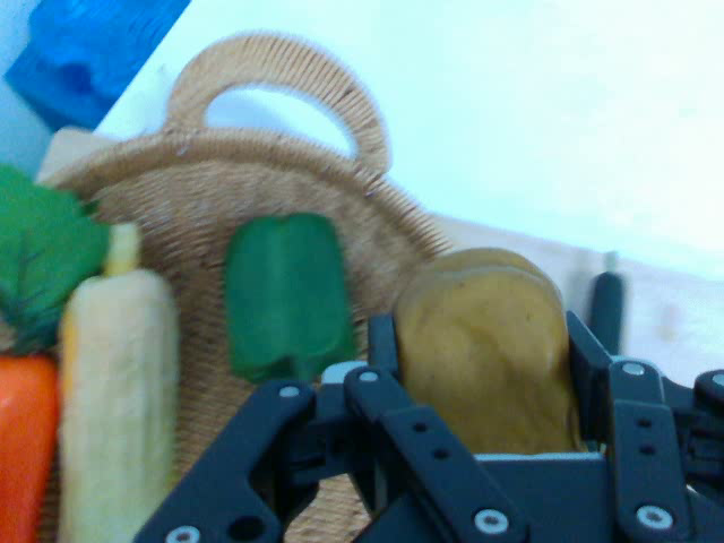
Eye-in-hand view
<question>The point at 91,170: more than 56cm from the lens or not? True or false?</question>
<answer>False</answer>
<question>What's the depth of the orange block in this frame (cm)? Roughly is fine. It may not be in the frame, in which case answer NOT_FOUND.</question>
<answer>NOT_FOUND</answer>
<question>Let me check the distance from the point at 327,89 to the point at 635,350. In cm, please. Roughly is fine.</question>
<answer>~23cm</answer>
